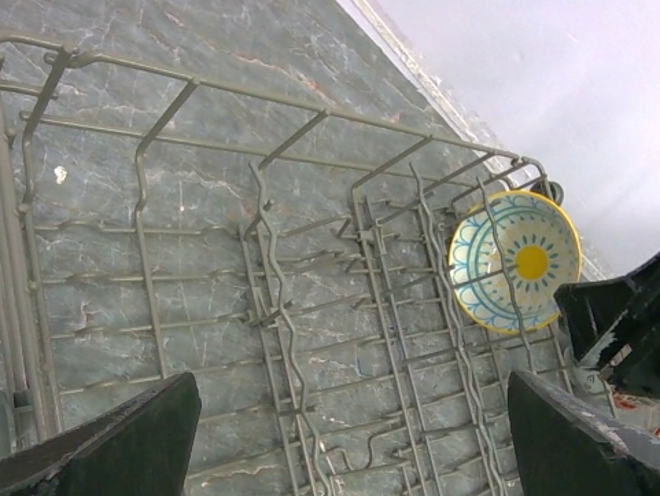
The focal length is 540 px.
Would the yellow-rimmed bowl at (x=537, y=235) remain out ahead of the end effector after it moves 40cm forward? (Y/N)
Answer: N.
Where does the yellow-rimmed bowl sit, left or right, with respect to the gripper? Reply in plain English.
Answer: Going by the photo, right.
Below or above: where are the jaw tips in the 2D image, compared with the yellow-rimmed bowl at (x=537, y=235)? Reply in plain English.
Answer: The jaw tips appear below the yellow-rimmed bowl at (x=537, y=235) in the 2D image.
